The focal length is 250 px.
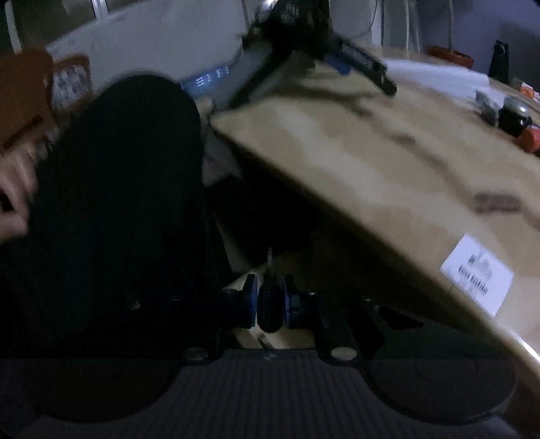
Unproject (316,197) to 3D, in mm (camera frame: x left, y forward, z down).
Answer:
(-31, 173, -16)

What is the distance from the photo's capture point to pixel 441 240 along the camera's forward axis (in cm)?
12.4

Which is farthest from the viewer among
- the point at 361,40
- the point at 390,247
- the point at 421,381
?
the point at 361,40

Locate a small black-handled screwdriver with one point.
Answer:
(269, 304)

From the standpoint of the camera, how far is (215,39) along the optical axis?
192.7cm

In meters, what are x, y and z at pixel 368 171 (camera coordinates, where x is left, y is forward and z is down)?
(-0.074, 0.178, -0.037)

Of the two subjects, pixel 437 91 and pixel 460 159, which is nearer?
pixel 460 159

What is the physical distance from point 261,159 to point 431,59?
65.1 cm

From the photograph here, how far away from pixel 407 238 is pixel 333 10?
152.5cm

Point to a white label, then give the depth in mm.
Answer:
(478, 275), 103 mm

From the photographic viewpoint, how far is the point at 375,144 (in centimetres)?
20.3

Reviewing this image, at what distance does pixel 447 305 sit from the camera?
0.354 feet

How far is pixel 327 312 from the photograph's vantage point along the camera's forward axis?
0.08 metres

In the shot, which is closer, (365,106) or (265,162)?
(265,162)

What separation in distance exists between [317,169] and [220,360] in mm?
161

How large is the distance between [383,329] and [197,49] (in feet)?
8.43

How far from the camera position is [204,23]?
5.786 feet

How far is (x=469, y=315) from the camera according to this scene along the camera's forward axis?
3.72 inches

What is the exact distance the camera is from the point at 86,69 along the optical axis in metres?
1.19
